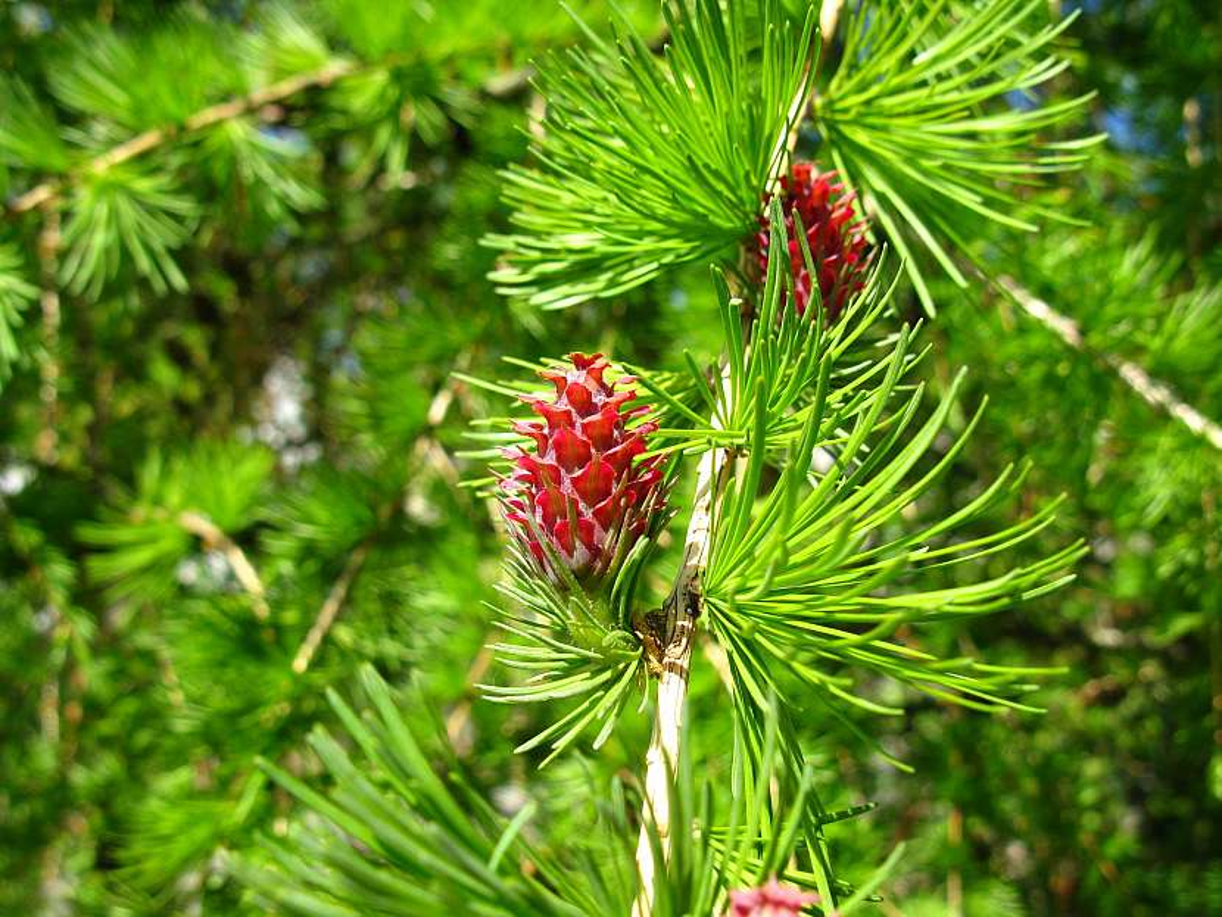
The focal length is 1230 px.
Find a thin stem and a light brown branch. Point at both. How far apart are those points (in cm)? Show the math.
Thin stem: pixel (332, 607), depth: about 20.0 cm
Light brown branch: pixel (364, 549), depth: about 21.6 cm
Gap in the image plane: about 0.8 cm
Depth gap = 21.6 - 20.0 = 1.6 cm
Straight-line distance = sqrt(gap in the image plane^2 + depth gap^2) = sqrt(0.8^2 + 1.6^2) = 1.8 cm
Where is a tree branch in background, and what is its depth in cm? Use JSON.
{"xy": [184, 128], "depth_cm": 20.5}
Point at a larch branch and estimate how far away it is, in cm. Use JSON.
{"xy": [230, 555], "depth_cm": 22.5}
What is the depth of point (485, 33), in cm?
20.6
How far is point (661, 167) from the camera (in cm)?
12.2
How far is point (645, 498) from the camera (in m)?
0.111
